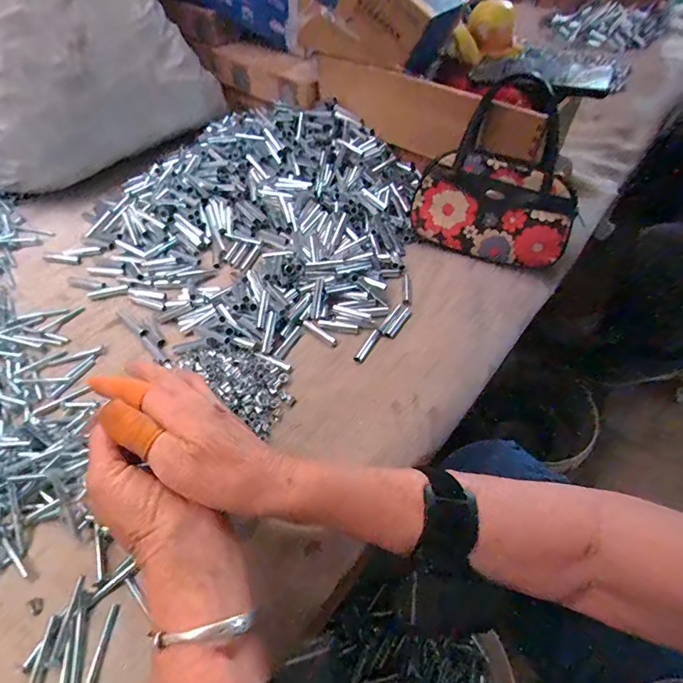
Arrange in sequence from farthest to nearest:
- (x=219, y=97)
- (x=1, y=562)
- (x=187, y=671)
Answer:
(x=219, y=97) → (x=1, y=562) → (x=187, y=671)

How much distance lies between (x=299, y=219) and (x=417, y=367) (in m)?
0.269

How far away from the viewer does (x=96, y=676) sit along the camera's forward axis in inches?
11.56

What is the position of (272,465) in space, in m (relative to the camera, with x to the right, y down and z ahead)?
(-0.045, 0.081, 0.279)

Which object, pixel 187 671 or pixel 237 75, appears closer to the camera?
pixel 187 671

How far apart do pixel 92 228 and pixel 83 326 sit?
0.553 ft

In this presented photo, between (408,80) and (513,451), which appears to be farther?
(408,80)

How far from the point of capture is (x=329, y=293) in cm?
49.9

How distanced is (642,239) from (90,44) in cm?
79.7

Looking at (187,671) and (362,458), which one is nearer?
(187,671)

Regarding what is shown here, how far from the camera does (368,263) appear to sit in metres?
0.510

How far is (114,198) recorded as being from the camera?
0.609 meters

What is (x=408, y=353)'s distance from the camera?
0.458 m

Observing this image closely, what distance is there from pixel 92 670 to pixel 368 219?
517mm

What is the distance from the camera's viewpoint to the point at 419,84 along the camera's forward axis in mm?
546

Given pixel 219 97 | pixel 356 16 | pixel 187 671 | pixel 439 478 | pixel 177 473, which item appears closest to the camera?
pixel 187 671

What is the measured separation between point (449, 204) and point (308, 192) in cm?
18.5

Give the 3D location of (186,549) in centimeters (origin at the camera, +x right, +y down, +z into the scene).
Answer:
(-9.2, 12.3, 25.5)

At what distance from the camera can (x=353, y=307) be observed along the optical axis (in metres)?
0.495

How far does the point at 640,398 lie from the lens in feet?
3.286

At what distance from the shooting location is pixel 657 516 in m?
0.277

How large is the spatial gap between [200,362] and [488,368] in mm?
300

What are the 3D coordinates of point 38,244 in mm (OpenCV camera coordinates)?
(-394, -126, 559)
